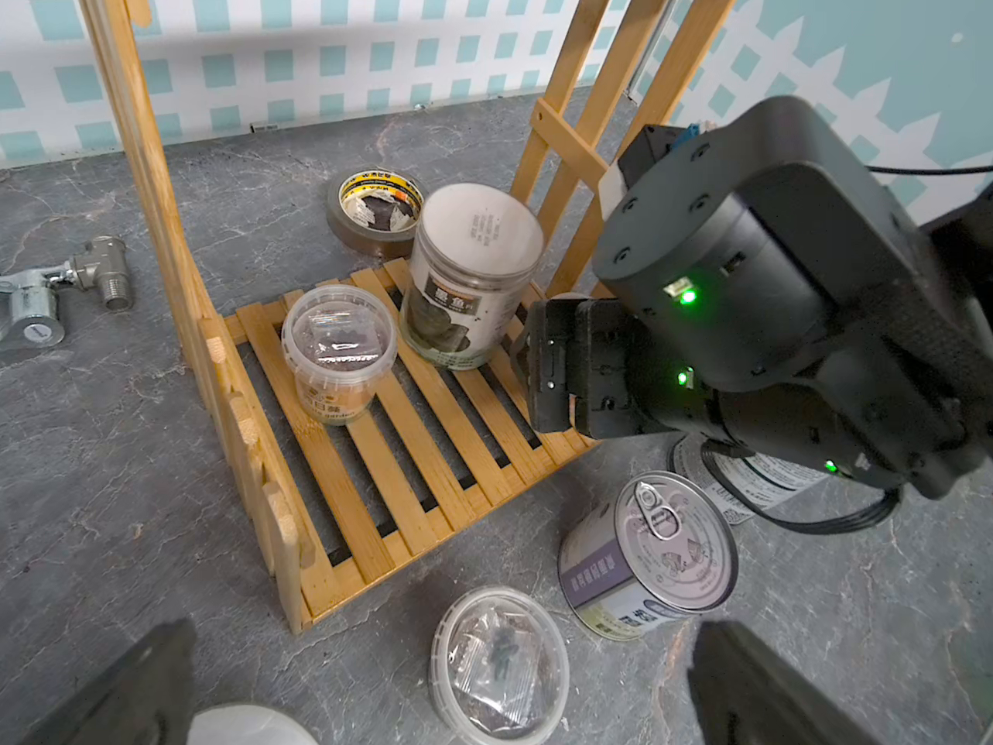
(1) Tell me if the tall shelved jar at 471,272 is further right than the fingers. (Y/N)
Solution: Y
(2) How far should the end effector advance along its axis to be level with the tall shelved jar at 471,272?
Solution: Approx. 24.2 cm.
